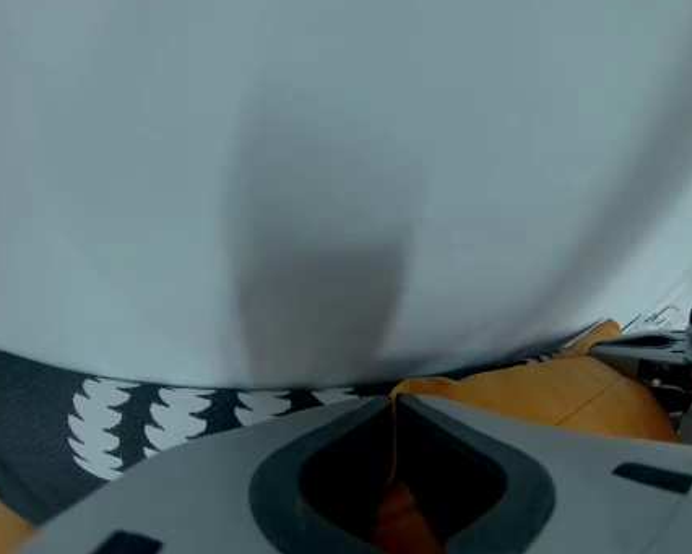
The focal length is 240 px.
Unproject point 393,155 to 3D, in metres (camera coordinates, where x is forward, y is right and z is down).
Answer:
(0.095, 0.019, -0.051)

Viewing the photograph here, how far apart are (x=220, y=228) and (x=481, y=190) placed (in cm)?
12.8

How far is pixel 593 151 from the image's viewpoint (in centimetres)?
10.2

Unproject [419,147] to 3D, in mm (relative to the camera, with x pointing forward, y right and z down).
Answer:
(94, 30, -56)

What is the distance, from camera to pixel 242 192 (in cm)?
9.6

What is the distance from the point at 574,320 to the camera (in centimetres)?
30.4

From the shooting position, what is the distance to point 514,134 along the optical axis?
0.302 feet

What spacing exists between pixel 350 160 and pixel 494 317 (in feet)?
0.679

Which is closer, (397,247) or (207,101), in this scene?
(207,101)

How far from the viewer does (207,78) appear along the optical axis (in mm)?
66

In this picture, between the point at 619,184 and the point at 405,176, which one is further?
the point at 619,184

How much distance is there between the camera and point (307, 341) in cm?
17.3

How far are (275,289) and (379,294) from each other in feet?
0.203

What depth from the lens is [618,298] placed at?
12.26 inches

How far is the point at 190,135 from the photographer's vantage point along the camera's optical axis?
0.077m

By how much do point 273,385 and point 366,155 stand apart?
194 mm

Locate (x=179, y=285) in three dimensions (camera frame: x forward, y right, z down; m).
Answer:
(0.121, -0.087, 0.004)

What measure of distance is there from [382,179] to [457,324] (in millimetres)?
156

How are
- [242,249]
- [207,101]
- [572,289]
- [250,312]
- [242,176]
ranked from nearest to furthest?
1. [207,101]
2. [242,176]
3. [242,249]
4. [250,312]
5. [572,289]

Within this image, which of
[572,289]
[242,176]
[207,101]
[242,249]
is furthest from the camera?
[572,289]

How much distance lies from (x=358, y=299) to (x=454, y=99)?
4.65 inches

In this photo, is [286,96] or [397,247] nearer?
[286,96]

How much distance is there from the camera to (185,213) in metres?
0.097
